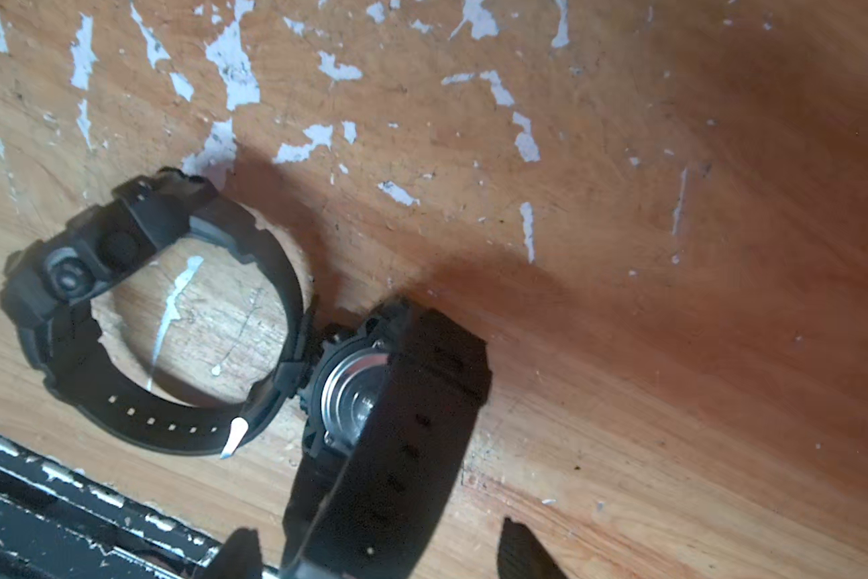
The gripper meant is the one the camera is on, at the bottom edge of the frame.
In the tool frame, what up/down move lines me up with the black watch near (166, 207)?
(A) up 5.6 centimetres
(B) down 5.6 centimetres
(A)
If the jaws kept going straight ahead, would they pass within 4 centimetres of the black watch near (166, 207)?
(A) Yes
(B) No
(B)
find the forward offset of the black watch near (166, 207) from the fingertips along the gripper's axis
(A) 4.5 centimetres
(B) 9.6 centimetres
(A)
